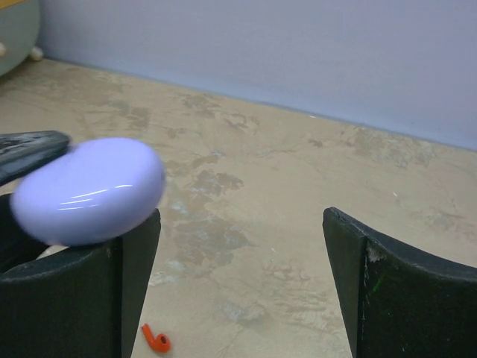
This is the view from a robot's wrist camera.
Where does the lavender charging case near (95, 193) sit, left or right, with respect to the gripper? My answer: left.
